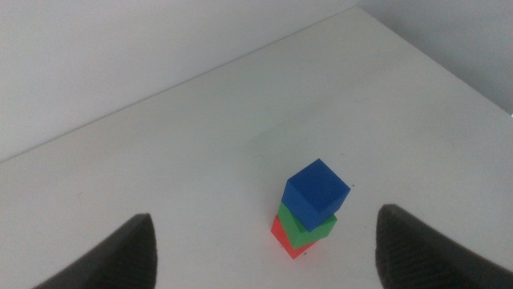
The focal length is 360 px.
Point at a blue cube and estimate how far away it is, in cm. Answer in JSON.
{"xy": [316, 193], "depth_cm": 37.5}
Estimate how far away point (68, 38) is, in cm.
48.4
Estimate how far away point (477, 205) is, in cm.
56.3
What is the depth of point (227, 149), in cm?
60.4
